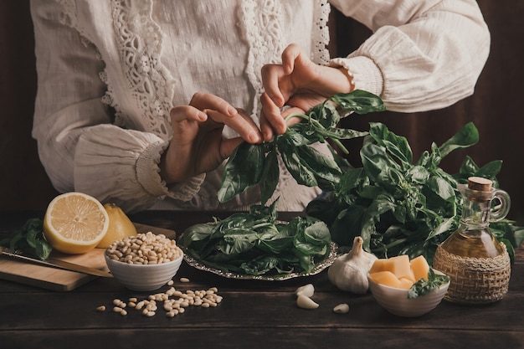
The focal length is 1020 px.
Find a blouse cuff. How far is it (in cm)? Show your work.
Location: (156, 181)
Edge pixels: (137, 158), (192, 197)
Apparent size = sqrt((192 - 137)**2 + (197 - 158)**2) = 67 px
True size ~ 9.2 cm
Distance from the camera = focal length * true size / apparent size = 1020 * 9.2 / 67 = 140.1 cm
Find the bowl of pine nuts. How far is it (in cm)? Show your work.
Location: (144, 260)
Edge pixels: (105, 262), (182, 258)
Apparent size = sqrt((182 - 105)**2 + (262 - 258)**2) = 77 px
True size ~ 8.8 cm
Distance from the camera = focal length * true size / apparent size = 1020 * 8.8 / 77 = 116.6 cm
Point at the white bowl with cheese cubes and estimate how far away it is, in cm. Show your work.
Location: (402, 281)
Edge pixels: (367, 277), (445, 293)
Apparent size = sqrt((445 - 367)**2 + (293 - 277)**2) = 80 px
True size ~ 8.5 cm
Distance from the camera = focal length * true size / apparent size = 1020 * 8.5 / 80 = 108.4 cm
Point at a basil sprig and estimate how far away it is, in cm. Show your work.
Location: (298, 150)
Edge pixels: (218, 195), (382, 101)
Apparent size = sqrt((382 - 218)**2 + (195 - 101)**2) = 189 px
True size ~ 23.1 cm
Distance from the camera = focal length * true size / apparent size = 1020 * 23.1 / 189 = 124.7 cm
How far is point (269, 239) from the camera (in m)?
1.189
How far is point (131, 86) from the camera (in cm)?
147.3
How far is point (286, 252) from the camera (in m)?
1.189
